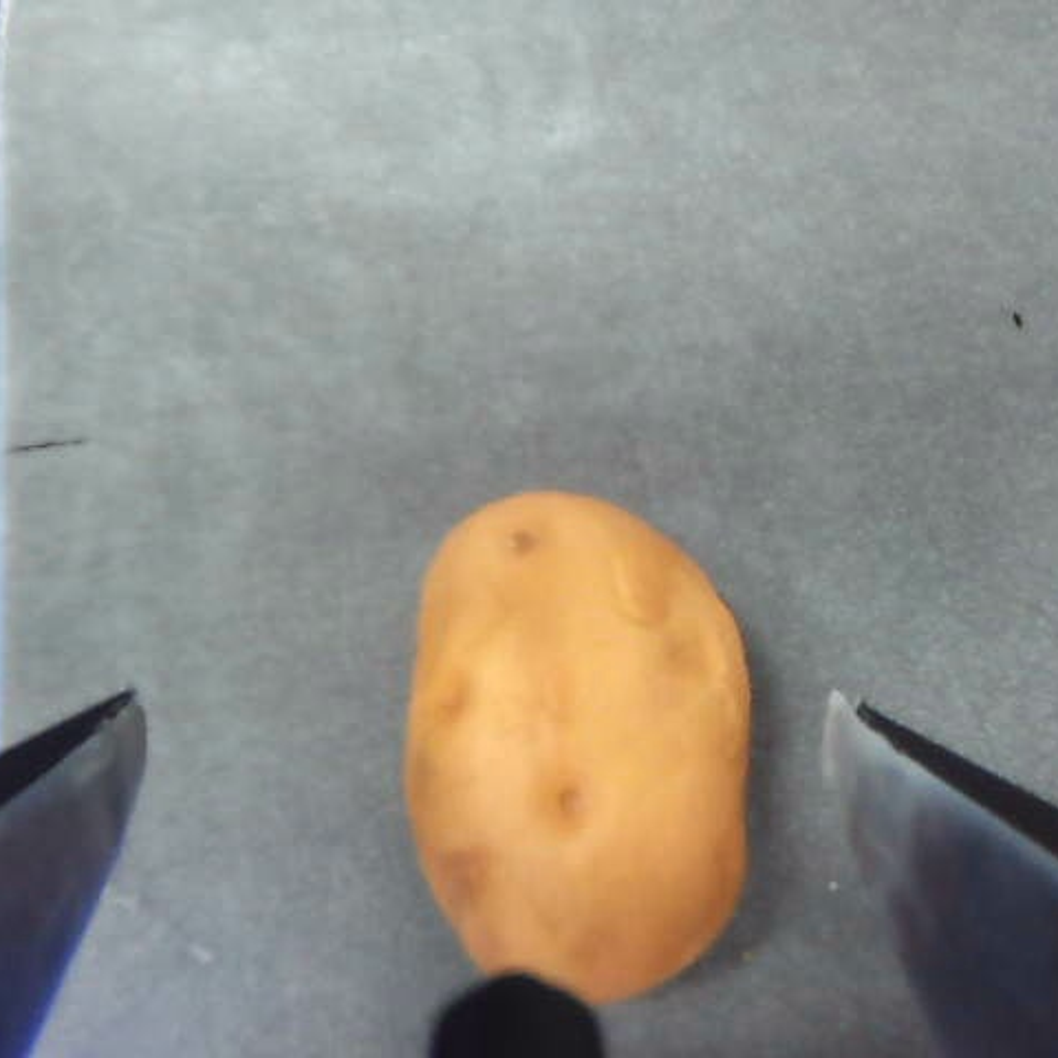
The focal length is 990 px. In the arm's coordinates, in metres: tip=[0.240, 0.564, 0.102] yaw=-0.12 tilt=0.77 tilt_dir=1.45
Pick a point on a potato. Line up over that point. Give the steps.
Potato: pixel (576, 739)
Where the gripper would land: (501, 747)
Offset right in the image ≈ 0.011 m
Offset up in the image ≈ 0.001 m
Image right, in the arm's axes = (cos(yaw), sin(yaw)) = (cos(-0.12), sin(-0.12)) = (0.993, -0.120)
Image up, in the arm's axes = (-sin(yaw), cos(yaw)) = (0.120, 0.993)
Move = offset right × image right + offset up × image up = 0.011 × (0.993, -0.120) + 0.001 × (0.120, 0.993) = (0.011, 0.000) m
Target = tip + move = (0.240, 0.564) + (0.011, 0.000) = (0.251, 0.564) m
Distance to move = √(0.011² + 0.000²) = 0.011 m
Already lined up (within 0.02 m)? 0.011 < 0.02, so yes
